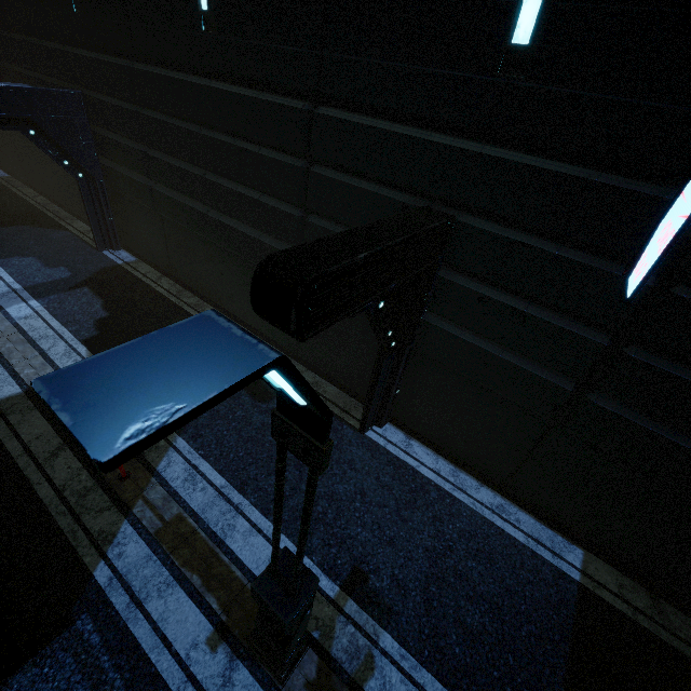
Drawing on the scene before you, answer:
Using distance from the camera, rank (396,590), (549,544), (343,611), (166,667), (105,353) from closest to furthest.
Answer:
(105,353), (166,667), (343,611), (396,590), (549,544)

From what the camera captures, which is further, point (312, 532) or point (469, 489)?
point (469, 489)

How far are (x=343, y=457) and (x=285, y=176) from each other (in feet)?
19.7

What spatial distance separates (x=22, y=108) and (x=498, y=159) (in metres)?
12.6

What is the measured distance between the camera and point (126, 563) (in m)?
5.34

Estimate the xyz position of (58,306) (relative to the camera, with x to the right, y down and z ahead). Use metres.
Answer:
(-8.30, -1.14, 10.01)

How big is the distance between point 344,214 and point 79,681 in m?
7.81

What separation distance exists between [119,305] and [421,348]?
9210 mm

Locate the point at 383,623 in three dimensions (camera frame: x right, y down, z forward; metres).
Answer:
(0.58, 4.20, 5.22)

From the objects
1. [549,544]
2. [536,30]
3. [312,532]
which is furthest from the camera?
[549,544]

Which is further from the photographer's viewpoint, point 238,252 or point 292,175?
point 238,252

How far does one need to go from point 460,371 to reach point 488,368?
54cm

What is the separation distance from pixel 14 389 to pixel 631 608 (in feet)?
41.8

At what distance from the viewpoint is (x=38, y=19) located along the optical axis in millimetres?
10500

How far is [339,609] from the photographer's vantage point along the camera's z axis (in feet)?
17.3

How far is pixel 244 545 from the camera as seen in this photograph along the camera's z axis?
5785 millimetres

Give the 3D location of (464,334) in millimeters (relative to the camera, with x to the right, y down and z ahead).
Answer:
(2150, -204, 6227)

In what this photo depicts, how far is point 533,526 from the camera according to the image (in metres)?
6.82

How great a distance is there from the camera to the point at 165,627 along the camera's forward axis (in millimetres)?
4812

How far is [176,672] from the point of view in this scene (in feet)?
14.7

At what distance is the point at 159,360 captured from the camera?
0.98 meters

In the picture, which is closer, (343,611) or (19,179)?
(343,611)

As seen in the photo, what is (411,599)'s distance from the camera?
18.1ft
